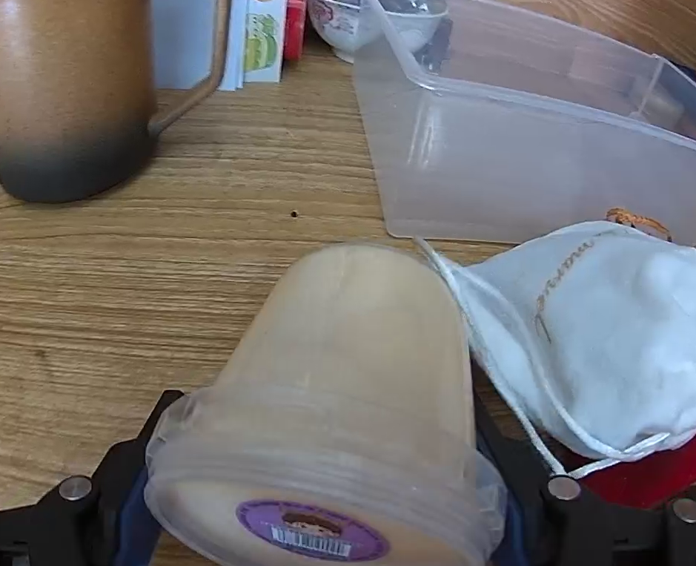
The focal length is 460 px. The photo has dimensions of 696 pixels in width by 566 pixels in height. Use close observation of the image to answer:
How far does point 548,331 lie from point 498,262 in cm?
3.5

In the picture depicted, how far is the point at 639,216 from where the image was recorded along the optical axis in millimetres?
185

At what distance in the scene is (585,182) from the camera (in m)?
0.166

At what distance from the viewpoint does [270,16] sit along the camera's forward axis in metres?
0.234

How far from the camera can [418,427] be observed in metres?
0.071

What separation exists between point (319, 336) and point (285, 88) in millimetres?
221

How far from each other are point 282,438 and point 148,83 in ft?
0.547

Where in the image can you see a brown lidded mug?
(62,68)

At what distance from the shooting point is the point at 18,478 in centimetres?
9.8

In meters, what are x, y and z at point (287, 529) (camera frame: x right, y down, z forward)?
(-0.010, 0.045, 0.074)

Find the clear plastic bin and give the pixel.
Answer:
(559, 120)

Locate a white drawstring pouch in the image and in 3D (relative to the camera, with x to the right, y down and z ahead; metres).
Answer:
(604, 335), at (0.066, 0.013, 0.103)

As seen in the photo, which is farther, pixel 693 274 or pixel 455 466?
pixel 693 274

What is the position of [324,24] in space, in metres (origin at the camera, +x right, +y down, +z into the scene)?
(-0.014, -0.174, 0.273)

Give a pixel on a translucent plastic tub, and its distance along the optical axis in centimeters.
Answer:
(344, 395), 7.7 centimeters

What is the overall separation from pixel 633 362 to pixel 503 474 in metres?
0.047

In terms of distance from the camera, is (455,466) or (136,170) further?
(136,170)

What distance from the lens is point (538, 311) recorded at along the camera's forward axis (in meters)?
0.115

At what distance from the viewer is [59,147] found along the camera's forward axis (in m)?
0.147

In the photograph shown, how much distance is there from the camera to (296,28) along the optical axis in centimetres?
25.1

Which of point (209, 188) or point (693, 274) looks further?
point (209, 188)
